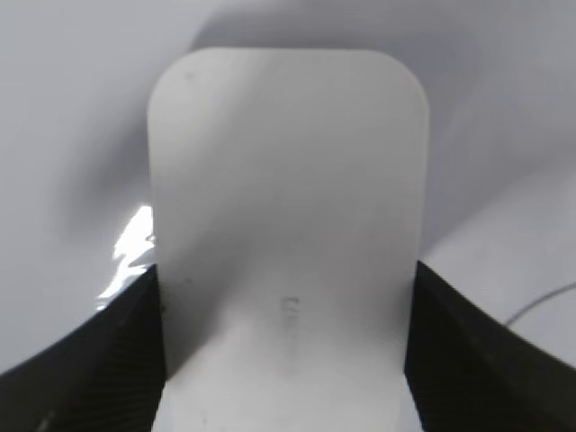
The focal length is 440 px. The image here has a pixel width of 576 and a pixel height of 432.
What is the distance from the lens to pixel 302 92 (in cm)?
9.5

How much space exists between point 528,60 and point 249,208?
0.09 m

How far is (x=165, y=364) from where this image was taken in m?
0.11

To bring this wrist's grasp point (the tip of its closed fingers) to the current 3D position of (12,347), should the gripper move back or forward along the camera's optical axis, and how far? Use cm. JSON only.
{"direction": "forward", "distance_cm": 2.6}

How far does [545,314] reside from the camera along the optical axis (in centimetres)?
14.8

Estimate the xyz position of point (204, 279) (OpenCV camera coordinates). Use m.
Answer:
(-0.020, 0.019, 0.106)

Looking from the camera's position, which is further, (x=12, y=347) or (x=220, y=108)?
(x=12, y=347)

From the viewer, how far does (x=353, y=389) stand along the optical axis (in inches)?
4.50

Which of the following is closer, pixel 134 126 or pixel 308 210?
pixel 308 210

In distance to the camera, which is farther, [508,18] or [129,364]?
[508,18]

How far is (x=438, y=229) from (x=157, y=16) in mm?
102

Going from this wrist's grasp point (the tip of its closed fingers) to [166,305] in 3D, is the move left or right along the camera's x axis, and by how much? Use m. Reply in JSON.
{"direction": "left", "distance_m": 0.028}

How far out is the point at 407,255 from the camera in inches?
4.14

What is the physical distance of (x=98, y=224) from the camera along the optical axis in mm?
136

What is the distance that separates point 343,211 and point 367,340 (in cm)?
3.4

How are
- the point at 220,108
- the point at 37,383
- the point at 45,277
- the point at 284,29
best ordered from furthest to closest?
the point at 45,277
the point at 284,29
the point at 220,108
the point at 37,383

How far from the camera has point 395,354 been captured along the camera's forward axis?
11.2 cm

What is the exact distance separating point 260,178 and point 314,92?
0.02m

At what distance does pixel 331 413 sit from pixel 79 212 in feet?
0.30

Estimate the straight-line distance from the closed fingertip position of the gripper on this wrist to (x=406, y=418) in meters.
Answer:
0.08

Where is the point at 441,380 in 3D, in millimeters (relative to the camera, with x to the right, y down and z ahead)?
(30, 36, 89)

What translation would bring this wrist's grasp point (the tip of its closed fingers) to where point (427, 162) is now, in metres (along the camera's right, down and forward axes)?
(0.042, -0.036, 0.010)

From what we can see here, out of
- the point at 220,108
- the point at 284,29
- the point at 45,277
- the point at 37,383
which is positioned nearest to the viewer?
the point at 37,383

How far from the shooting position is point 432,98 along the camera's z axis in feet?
0.41

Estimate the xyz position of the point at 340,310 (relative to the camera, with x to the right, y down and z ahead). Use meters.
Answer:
(0.012, 0.027, 0.108)

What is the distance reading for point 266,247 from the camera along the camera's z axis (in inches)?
4.10

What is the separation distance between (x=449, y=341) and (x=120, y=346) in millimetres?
62
